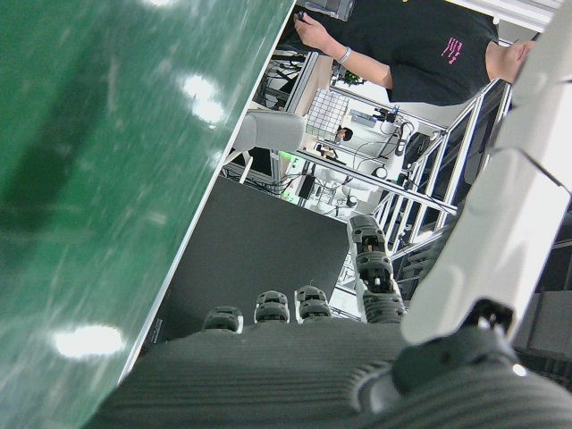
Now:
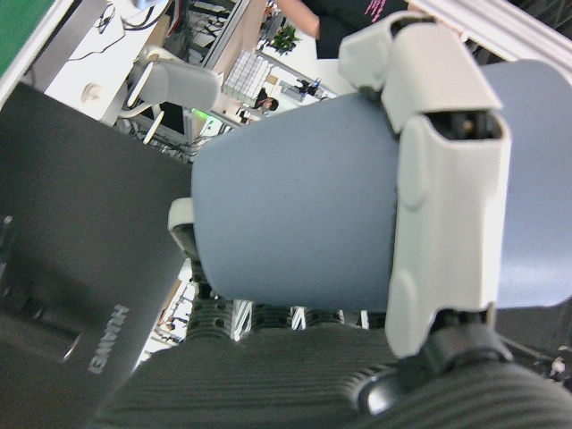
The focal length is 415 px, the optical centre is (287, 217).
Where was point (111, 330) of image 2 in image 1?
hidden
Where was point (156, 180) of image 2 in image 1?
[294, 233]
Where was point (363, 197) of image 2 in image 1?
out of view
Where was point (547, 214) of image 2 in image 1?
out of view
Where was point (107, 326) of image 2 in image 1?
hidden
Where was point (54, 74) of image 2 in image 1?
hidden
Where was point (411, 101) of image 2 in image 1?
moved
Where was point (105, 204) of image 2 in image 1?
[248, 260]
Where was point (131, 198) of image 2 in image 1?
[272, 253]
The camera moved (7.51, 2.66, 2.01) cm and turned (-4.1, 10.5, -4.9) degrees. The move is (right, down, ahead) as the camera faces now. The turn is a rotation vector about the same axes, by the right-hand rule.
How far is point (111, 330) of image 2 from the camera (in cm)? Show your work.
Match in image 1: hidden, so can't triangulate
Depth ≈ 56.8 cm
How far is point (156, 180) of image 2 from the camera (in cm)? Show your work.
Match in image 1: (294, 233)
Lens distortion: small
Without the rotation = (294, 233) rotated by (4.1, -10.5, 4.9) degrees = (217, 201)
Shift in x = 217 - 156 = 61 px
Pixels from centre = 217 - 287 = -70 px
Depth = (focal length · move right - pixels from centre · move ahead) / shift = (415 · 7.51 - (-70) · 2.01) / 61 = (3116.65 - (-140.7)) / 61 = 3257.35 / 61 = 53.4 cm
